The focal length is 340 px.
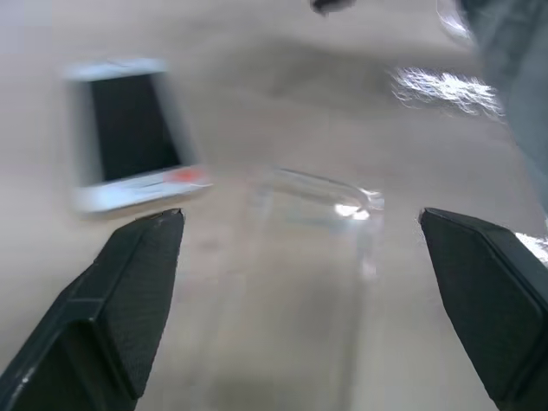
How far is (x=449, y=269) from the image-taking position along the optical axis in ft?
0.278

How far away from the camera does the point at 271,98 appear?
0.226 meters

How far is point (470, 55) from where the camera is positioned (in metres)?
0.286

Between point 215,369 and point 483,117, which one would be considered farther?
point 483,117

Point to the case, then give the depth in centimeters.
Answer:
(317, 249), 16.1 centimeters

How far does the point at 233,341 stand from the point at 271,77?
0.180m

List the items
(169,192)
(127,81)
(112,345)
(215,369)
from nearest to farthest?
(112,345) → (215,369) → (169,192) → (127,81)

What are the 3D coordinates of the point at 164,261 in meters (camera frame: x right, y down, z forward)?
(-0.028, 0.014, 0.086)

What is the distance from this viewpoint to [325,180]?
0.613 ft

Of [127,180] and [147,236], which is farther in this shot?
[127,180]

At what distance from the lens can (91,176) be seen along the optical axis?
6.70 inches

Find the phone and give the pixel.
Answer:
(131, 128)

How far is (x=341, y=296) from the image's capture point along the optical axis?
0.148 meters

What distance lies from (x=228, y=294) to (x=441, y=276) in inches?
3.35

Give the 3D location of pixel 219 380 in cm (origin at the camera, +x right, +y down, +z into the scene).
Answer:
(-2.0, 6.3, 12.1)

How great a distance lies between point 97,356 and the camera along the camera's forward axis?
6.0cm

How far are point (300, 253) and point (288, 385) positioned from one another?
57mm

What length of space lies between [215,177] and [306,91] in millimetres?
99

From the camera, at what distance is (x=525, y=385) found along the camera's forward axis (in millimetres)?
61
